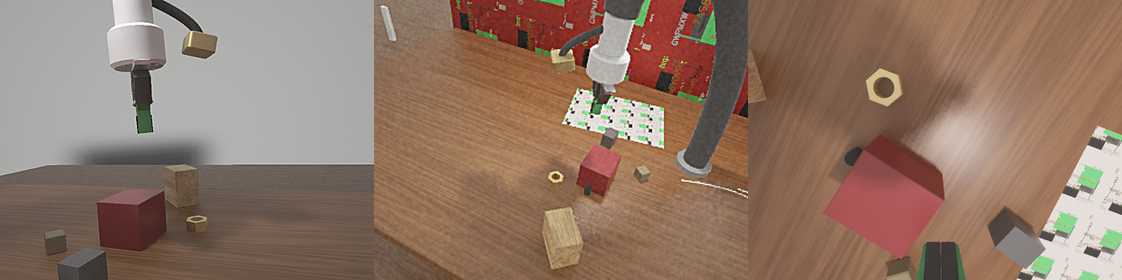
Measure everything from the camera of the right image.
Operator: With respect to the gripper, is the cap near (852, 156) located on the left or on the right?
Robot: left
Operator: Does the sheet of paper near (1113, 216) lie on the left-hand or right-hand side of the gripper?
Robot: right
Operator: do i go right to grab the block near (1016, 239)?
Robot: yes
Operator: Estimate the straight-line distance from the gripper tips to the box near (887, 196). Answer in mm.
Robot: 108 mm
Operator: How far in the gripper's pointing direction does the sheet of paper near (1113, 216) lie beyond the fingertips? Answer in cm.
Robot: 16.7 cm
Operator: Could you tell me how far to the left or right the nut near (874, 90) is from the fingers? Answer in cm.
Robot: left by 6.5 cm
